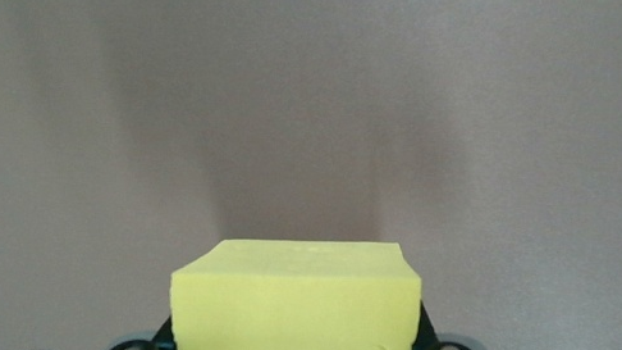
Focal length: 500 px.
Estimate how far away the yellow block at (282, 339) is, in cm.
12.3
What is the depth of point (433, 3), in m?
0.208
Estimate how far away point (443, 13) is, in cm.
20.7
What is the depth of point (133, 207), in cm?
23.2
